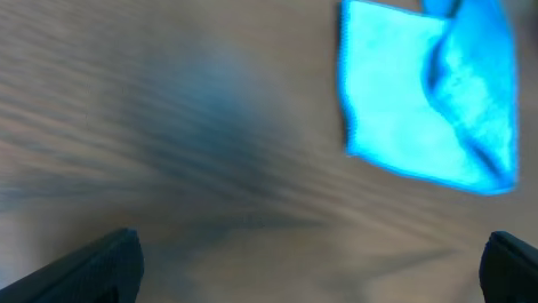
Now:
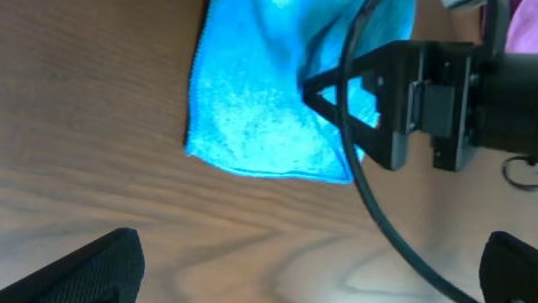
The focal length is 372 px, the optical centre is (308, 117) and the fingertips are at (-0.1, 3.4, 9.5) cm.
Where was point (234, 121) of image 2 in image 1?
[383, 124]
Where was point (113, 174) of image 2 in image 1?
[292, 171]
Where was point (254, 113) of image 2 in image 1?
[398, 117]
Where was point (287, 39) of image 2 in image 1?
[409, 52]
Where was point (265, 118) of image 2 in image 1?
[409, 122]
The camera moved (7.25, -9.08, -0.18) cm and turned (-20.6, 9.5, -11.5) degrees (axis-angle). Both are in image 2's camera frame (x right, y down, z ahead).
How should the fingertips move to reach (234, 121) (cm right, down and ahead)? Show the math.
In image 1: (383, 124)
Lens distortion: small
Without the rotation = (383, 124) rotated by (20.6, -9.5, 11.5) degrees = (333, -3)
Disparity in y = -3 - 121 = -124 px
Pixels from centre = -3 - 117 = -120 px
Depth = (focal length * move down - pixels from centre * move ahead) / disparity = (372 * (-9.08) - (-120) * (-0.18)) / (-124) = (-3377.76 - 21.6) / (-124) = -3399.36 / (-124) = 27.4 cm
Right of the camera = (x - centre x) * depth / focal length = (234 - 308) * 27.4 / 372 = -5.5 cm
Down from the camera = (y - centre y) * depth / focal length = (121 - 117) * 27.4 / 372 = 0.3 cm
From the fingertips = (right, down, depth) - fingertips = (-5.5, 0.3, 27.4) - (-0.1, 3.4, 9.5) = (-5.4, -3.1, 17.9) cm
Between the fingers? no
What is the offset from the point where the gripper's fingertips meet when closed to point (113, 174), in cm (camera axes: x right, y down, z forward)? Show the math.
In image 1: (292, 171)
Lens distortion: small
Without the rotation = (292, 171) rotated by (20.6, -9.5, 11.5) degrees = (231, 25)
Disparity in y = 25 - 174 = -149 px
Pixels from centre = 25 - 117 = -92 px
Depth = (focal length * move down - pixels from centre * move ahead) / disparity = (372 * (-9.08) - (-92) * (-0.18)) / (-149) = (-3377.76 - 16.56) / (-149) = -3394.32 / (-149) = 22.8 cm
Right of the camera = (x - centre x) * depth / focal length = (113 - 308) * 22.8 / 372 = -12.0 cm
Down from the camera = (y - centre y) * depth / focal length = (174 - 117) * 22.8 / 372 = 3.5 cm
From the fingertips = (right, down, depth) - fingertips = (-12.0, 3.5, 22.8) - (-0.1, 3.4, 9.5) = (-11.9, 0.1, 13.3) cm
Between the fingers? no
